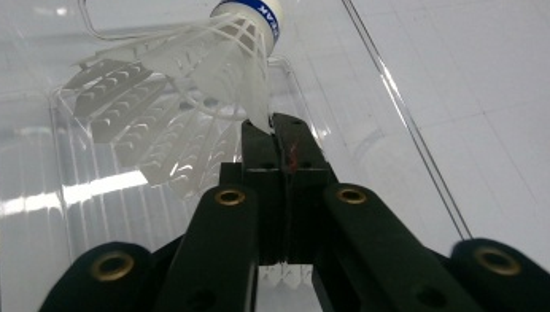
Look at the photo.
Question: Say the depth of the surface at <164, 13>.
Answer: about 234 mm

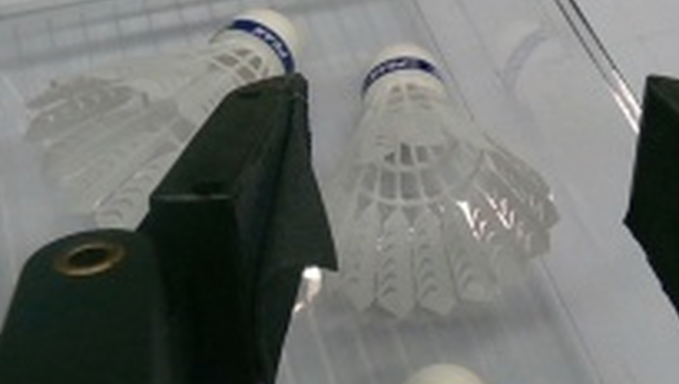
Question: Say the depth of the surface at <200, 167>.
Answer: about 87 mm

